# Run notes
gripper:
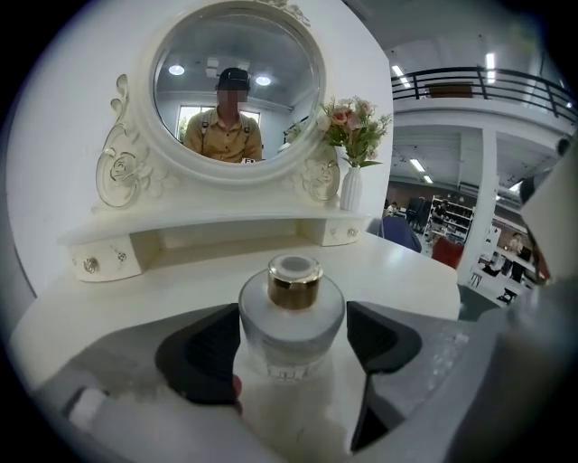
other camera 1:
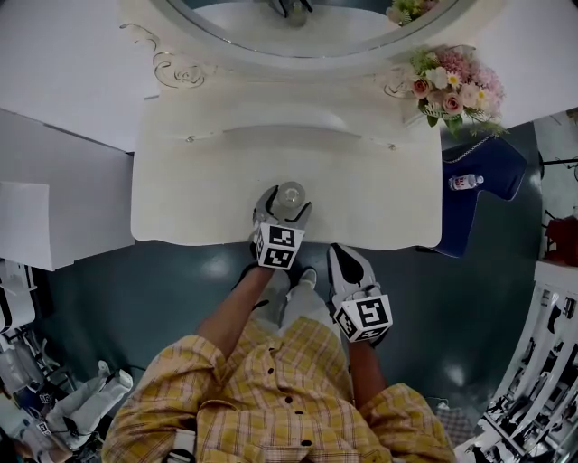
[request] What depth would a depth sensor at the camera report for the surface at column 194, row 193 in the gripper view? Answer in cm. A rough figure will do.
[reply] roughly 26 centimeters
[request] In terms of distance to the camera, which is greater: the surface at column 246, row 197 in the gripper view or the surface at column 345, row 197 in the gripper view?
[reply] the surface at column 345, row 197 in the gripper view
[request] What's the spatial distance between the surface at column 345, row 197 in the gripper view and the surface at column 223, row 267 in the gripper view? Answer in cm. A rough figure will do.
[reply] roughly 36 centimeters
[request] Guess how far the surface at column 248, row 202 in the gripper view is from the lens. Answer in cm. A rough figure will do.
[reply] roughly 32 centimeters
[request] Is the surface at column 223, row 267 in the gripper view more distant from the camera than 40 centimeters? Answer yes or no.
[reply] no
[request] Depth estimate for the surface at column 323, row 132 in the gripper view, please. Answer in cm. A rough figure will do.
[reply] roughly 31 centimeters
